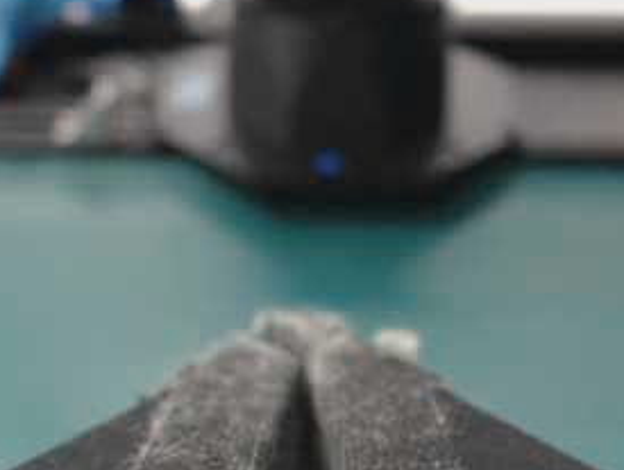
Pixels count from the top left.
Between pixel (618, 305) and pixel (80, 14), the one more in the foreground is pixel (618, 305).
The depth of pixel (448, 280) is 0.749 meters.
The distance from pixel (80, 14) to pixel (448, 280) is 0.363 meters.
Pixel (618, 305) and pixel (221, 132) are 0.255 meters apart.
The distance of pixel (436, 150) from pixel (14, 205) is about 0.236 meters.
